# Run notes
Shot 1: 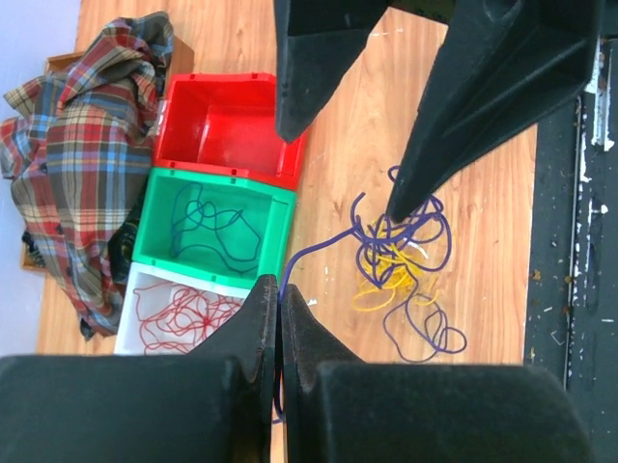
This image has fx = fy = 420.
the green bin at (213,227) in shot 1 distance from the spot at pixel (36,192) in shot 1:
0.225 m.
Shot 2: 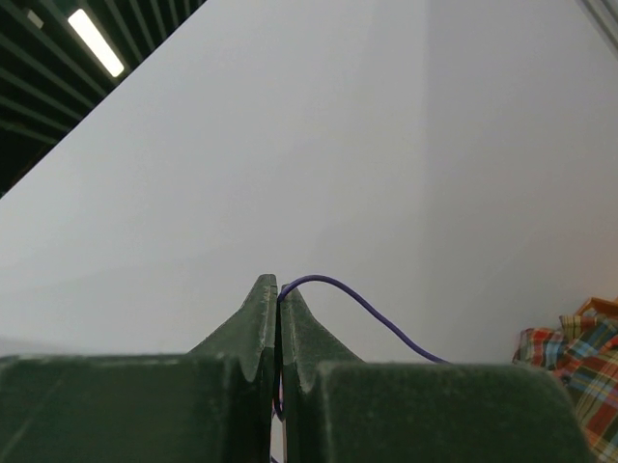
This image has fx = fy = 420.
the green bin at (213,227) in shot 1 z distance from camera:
0.557 m.
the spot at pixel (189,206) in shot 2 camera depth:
0.671 m.
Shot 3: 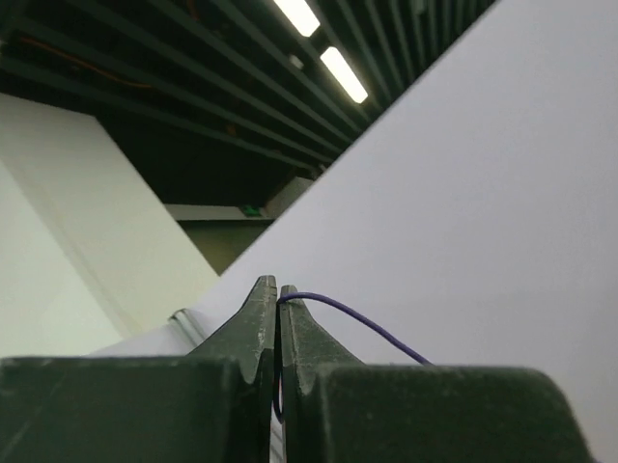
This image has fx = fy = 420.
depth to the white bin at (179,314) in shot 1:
0.555 m.
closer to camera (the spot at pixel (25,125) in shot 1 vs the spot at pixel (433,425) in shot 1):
The spot at pixel (433,425) in shot 1.
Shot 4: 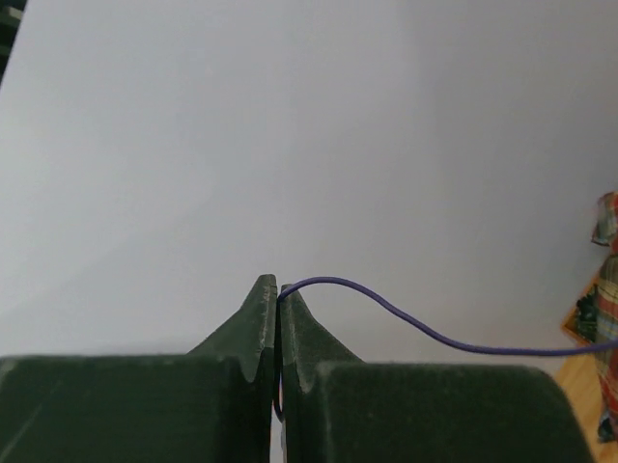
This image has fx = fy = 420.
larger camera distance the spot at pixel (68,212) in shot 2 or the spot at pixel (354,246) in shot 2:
The spot at pixel (354,246) in shot 2.
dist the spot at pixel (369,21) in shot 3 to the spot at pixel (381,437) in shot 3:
3.173 m.
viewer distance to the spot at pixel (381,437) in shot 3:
0.031 m.
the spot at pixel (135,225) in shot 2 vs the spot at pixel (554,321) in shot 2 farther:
The spot at pixel (554,321) in shot 2.
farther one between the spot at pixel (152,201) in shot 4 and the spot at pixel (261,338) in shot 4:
The spot at pixel (152,201) in shot 4.
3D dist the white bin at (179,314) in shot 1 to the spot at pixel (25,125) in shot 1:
0.320 m.
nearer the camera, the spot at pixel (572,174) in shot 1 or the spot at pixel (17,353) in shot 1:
The spot at pixel (572,174) in shot 1.
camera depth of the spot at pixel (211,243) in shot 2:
0.683 m.
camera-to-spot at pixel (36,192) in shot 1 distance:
0.496 m.
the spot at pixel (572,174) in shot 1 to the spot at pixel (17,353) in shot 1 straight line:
0.799 m.
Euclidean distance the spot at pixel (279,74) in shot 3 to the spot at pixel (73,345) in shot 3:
2.051 m.
